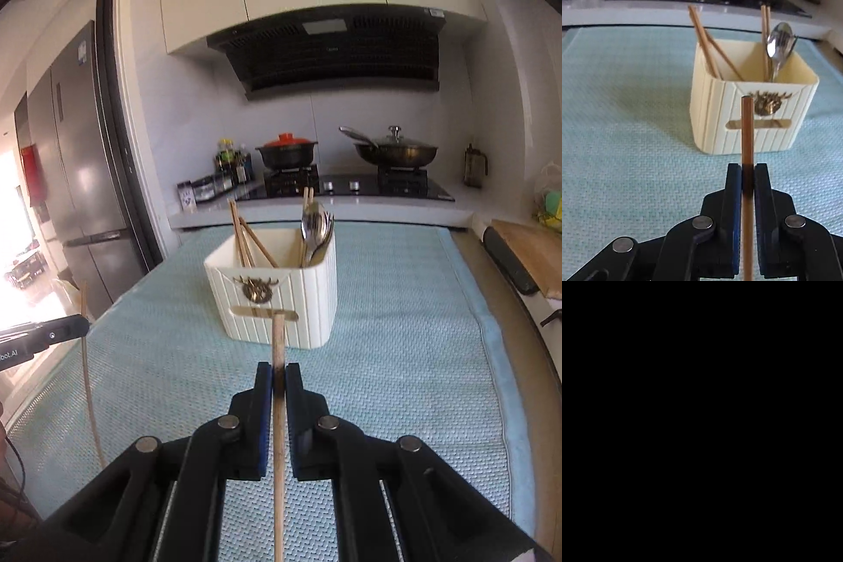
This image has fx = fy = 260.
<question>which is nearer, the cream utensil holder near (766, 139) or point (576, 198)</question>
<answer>point (576, 198)</answer>
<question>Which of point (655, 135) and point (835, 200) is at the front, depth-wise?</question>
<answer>point (835, 200)</answer>
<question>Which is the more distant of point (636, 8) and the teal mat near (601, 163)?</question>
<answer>point (636, 8)</answer>
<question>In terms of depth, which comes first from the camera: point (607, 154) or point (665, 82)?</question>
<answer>point (607, 154)</answer>
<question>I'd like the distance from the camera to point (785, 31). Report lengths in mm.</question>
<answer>353 mm</answer>
